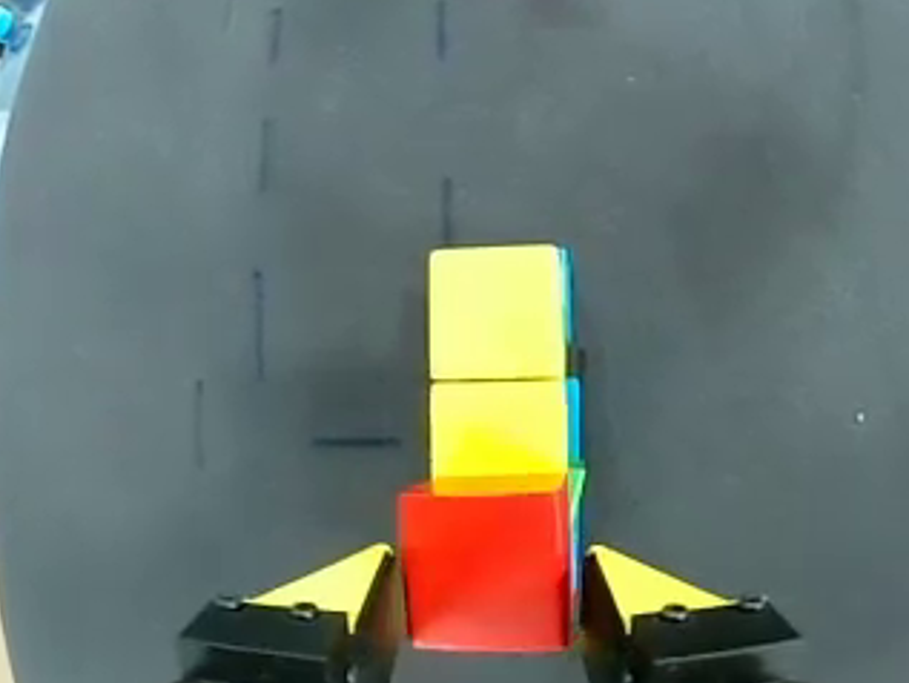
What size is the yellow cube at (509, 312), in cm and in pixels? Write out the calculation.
Physical size ≈ 3.2 cm
Endpoints: (428, 312), (566, 312)
Apparent size = 566 − 428 = 138 px
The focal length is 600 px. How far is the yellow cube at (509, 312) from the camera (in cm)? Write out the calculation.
Distance from the camera = focal length × physical size ÷ apparent size = 600 × 3.2 ÷ 138 = 13.9 cm
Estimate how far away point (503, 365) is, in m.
0.136
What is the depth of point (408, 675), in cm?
21.7
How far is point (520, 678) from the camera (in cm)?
21.0
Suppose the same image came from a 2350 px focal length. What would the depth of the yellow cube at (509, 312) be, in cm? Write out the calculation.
Distance from the camera = focal length × physical size ÷ apparent size = 2350 × 3.2 ÷ 138 = 54.5 cm
